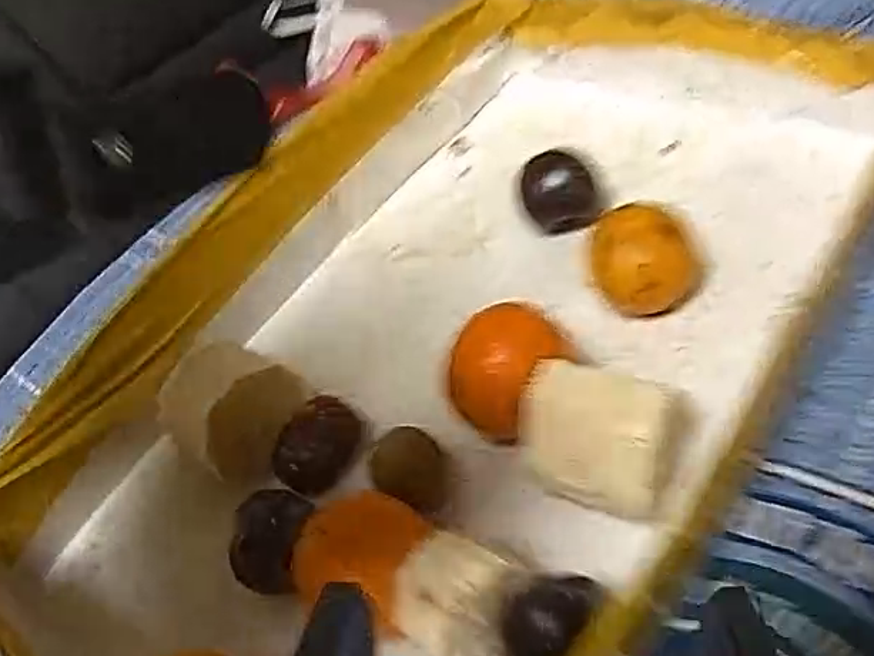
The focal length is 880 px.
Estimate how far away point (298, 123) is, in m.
0.297
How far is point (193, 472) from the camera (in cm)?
26.1
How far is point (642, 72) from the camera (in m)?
0.321
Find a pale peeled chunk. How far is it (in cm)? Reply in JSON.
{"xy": [459, 601], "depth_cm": 17.8}
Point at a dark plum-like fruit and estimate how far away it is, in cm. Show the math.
Pixel: (267, 539)
Opposite edges: (254, 592), (282, 488)
Size in the image = √((282 − 254)² + (592 − 488)²) = 108 px
Actual size ≈ 2.8 cm
Depth = focal length × actual size ÷ size in the image = 880 × 2.8 ÷ 108 = 22.8 cm
